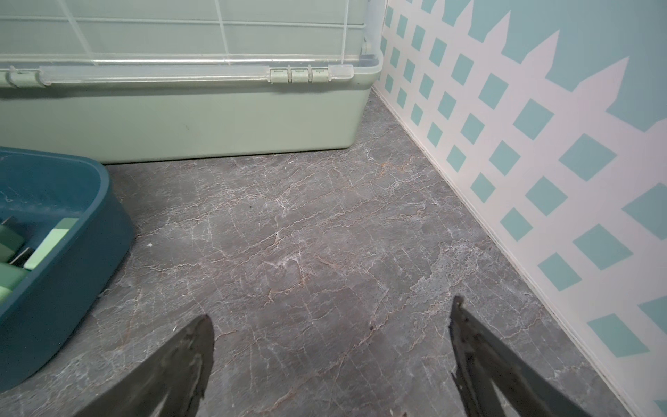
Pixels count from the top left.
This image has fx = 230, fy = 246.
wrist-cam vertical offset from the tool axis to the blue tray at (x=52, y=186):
Up by 0.5 centimeters.
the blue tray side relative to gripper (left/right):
Left.
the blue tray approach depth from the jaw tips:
13.7 centimeters.
